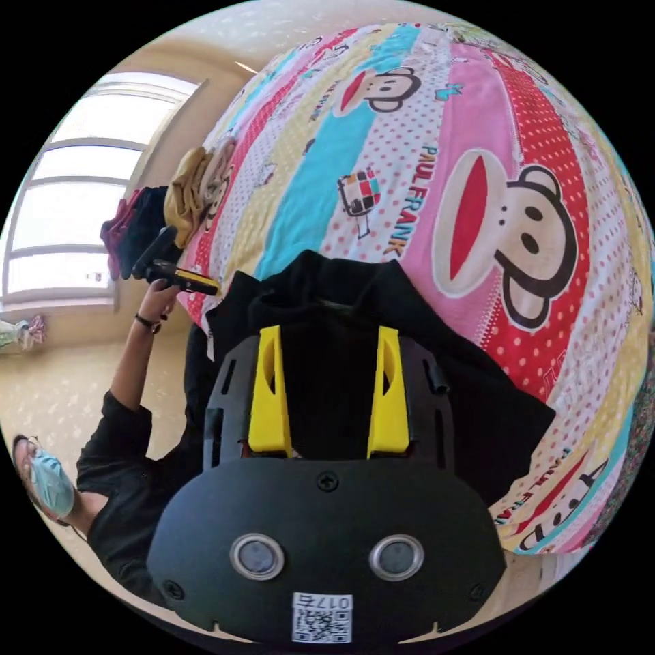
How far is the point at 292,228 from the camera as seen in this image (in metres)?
0.252

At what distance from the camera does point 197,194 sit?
368mm

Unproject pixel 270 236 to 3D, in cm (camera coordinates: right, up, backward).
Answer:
(-9.3, 15.5, -27.4)

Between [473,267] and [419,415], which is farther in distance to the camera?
[473,267]

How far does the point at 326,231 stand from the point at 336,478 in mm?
251

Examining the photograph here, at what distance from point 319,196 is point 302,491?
0.300 meters

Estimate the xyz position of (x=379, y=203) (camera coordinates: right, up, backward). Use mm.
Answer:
(59, 152, -189)

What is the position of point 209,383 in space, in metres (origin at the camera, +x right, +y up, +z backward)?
(-0.320, -0.133, -0.441)

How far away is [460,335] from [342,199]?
212 millimetres

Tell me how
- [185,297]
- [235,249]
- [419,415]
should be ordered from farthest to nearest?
[185,297] > [235,249] > [419,415]

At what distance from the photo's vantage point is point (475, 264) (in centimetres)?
14.0

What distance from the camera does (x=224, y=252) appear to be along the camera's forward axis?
13.69 inches

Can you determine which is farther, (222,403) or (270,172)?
(270,172)

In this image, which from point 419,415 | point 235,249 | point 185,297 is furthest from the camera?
point 185,297

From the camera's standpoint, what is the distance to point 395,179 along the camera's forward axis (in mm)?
176

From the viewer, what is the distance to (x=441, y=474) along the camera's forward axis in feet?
0.140

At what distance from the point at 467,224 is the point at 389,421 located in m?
0.196

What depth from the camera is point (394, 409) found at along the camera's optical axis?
2.71 inches

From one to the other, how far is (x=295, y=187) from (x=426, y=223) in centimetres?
21.1

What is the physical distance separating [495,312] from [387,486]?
17.5 cm

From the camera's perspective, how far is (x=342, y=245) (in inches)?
8.50

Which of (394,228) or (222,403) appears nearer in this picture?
(222,403)

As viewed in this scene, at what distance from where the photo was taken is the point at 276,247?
26.6 cm
